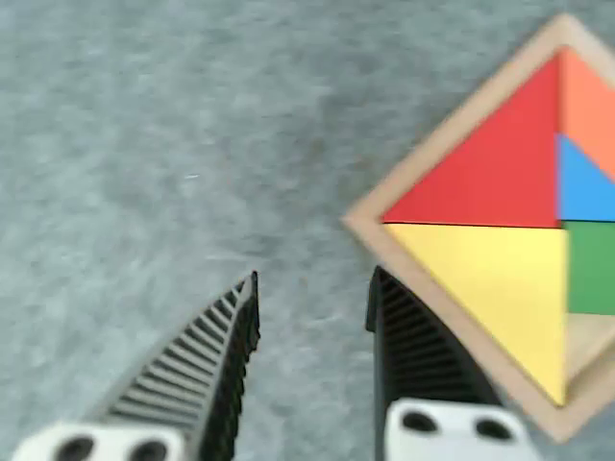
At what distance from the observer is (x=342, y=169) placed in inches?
6.16

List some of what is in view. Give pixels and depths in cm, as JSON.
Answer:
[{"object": "square wooden tray", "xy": [452, 119], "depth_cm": 15.3}]

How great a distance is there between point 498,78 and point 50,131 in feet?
0.527

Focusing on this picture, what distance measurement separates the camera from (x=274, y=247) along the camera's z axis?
0.163 metres

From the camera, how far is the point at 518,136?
0.497ft

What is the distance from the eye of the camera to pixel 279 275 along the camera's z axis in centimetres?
16.7

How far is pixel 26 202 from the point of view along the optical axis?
0.543 ft

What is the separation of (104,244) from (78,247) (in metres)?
0.010

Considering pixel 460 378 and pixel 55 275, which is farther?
pixel 55 275

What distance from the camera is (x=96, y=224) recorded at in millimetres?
166

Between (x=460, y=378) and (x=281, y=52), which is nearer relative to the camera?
(x=460, y=378)

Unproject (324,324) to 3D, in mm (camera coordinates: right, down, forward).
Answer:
(10, 37, 169)

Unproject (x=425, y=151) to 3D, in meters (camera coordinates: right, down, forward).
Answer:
(0.045, -0.027, 0.155)

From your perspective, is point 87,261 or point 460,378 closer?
point 460,378

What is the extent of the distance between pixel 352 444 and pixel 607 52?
0.560ft

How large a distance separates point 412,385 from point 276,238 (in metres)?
0.087

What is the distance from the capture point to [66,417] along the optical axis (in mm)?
180

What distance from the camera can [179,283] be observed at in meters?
0.170
